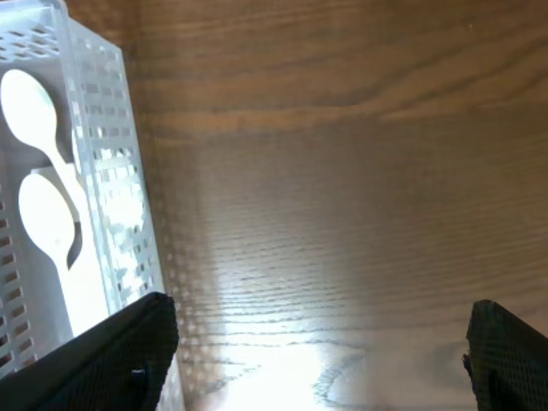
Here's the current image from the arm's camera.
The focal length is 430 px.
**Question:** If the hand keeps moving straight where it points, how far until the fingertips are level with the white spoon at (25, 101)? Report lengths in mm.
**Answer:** Around 234 millimeters.

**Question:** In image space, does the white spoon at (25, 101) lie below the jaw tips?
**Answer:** No.

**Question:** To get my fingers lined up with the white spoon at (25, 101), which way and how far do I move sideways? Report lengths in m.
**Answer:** Left: 0.217 meters.

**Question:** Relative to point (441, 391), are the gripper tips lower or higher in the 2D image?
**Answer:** Higher.

